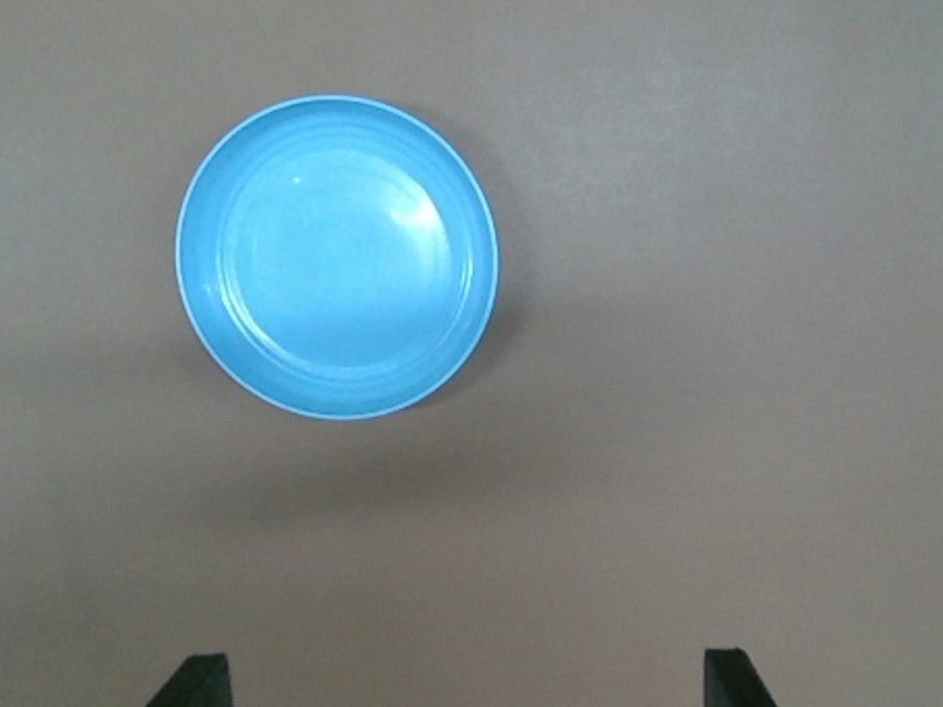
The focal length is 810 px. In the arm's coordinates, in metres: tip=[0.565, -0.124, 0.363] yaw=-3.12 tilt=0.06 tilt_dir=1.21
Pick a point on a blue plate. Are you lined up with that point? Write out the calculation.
Blue plate: at (340, 258)
Where the gripper would land: (512, 366)
Offset right in the picture ≈ -0.108 m
Offset up in the picture ≈ 0.072 m
Picture right, in the arm's axes = (cos(yaw), sin(yaw)) = (cos(-3.12), sin(-3.12)) = (-1.000, -0.022)
Picture up, in the arm's axes = (-sin(yaw), cos(yaw)) = (0.022, -1.000)
Move = offset right × picture right + offset up × picture up = -0.108 × (-1.000, -0.022) + 0.072 × (0.022, -1.000) = (0.110, -0.070) m
Target = tip + move = (0.565, -0.124) + (0.110, -0.070) = (0.675, -0.194) m
Distance to move = √(0.110² + (-0.070)²) = 0.130 m
Lined up (within 0.02 m)? 0.130 ≥ 0.02, so no
